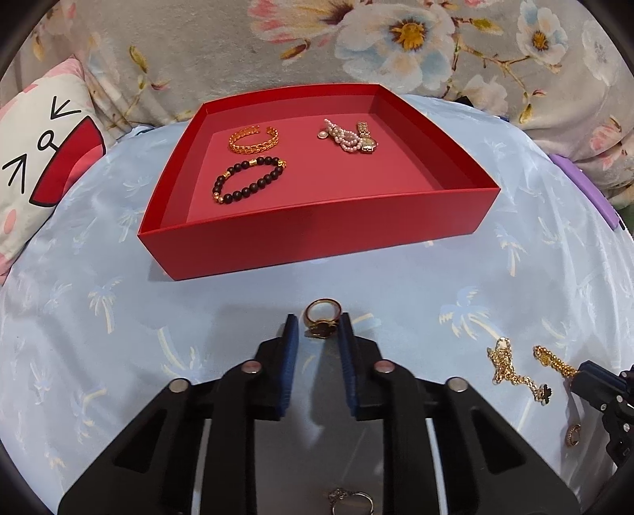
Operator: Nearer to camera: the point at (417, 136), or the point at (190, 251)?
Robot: the point at (190, 251)
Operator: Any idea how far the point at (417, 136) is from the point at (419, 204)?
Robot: 14.3 cm
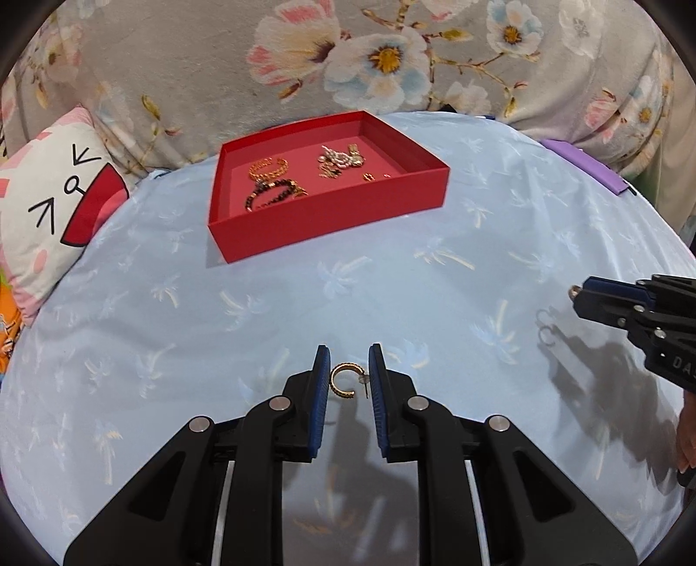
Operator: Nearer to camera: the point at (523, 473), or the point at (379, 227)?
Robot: the point at (523, 473)
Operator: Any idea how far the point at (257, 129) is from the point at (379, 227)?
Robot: 40.5 cm
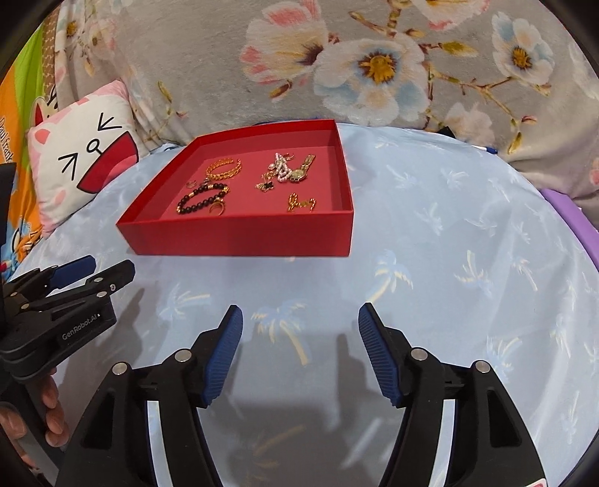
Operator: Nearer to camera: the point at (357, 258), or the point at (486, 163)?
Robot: the point at (357, 258)
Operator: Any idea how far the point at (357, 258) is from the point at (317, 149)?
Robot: 22.7 cm
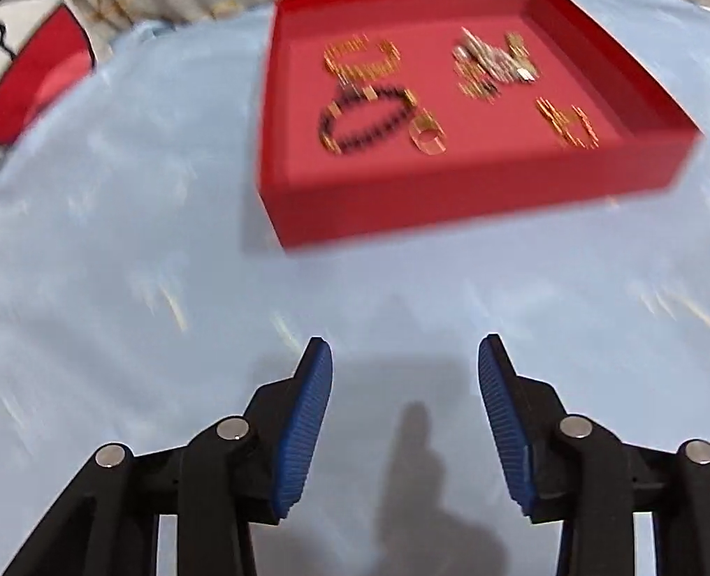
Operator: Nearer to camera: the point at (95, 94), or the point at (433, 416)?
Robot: the point at (433, 416)
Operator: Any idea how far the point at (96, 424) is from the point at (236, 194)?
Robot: 15.4 cm
